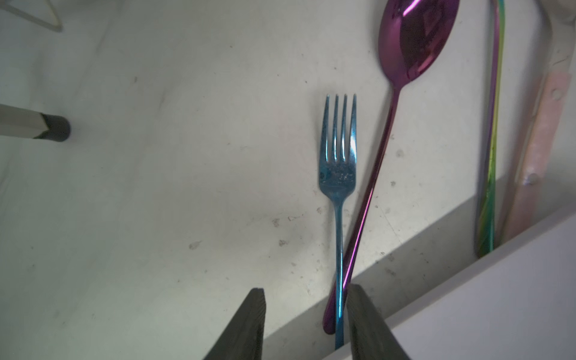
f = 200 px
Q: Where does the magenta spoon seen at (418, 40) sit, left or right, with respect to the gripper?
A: right
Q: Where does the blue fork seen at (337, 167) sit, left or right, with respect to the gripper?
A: right
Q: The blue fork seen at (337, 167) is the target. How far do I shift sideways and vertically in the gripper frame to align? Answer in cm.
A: right: 2.9 cm; up: 3.7 cm
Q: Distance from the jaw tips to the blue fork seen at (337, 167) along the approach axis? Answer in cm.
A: 5.3 cm
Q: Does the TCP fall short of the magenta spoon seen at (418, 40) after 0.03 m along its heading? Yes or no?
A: yes
